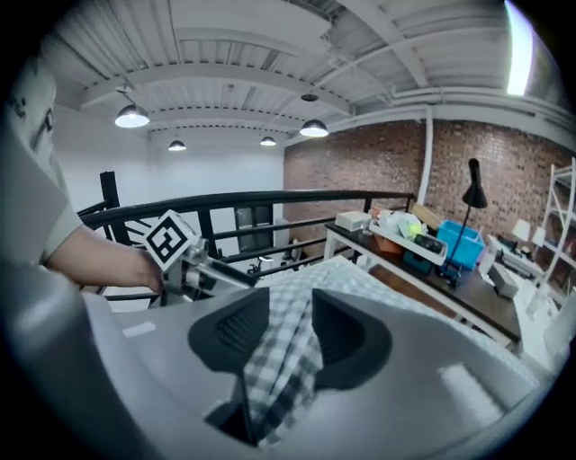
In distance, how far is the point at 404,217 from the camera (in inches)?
20.95

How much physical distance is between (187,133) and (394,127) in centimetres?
629.5

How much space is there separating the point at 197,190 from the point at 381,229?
6.021m

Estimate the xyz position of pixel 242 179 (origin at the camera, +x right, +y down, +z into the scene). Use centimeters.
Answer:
(-204.6, -194.5, 552.1)

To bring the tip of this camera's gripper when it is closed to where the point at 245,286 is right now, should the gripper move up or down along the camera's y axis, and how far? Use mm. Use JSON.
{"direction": "down", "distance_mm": 43}

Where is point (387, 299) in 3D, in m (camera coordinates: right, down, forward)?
(0.294, 0.228, 0.326)

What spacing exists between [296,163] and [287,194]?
16.893 feet

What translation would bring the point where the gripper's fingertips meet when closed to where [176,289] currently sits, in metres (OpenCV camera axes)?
(-0.154, 0.041, 0.043)

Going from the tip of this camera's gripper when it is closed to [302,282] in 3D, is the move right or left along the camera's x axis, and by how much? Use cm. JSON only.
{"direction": "right", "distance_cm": 4.8}

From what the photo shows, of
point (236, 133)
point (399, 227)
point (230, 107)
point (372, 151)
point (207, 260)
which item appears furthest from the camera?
point (236, 133)

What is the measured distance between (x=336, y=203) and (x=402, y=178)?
6.228 ft

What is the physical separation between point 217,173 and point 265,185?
7.279ft

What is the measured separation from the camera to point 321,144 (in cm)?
389.3

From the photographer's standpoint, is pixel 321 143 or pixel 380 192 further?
pixel 321 143

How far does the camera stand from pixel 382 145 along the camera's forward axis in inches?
89.49

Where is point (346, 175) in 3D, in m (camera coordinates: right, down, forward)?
(1.481, -1.267, 3.271)

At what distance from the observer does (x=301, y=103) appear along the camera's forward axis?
9.337 ft

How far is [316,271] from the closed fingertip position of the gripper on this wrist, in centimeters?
38.5

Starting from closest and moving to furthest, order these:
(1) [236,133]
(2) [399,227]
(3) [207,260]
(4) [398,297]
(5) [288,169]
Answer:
(3) [207,260]
(4) [398,297]
(2) [399,227]
(1) [236,133]
(5) [288,169]

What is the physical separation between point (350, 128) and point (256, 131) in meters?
3.967

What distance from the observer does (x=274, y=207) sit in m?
7.018

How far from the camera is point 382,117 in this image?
2027mm

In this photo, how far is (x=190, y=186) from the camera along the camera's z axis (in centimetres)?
453.7

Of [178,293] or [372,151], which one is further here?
[372,151]

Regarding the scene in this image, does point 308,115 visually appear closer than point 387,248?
No

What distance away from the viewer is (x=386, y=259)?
22.32 inches

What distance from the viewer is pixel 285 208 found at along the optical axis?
6819 mm
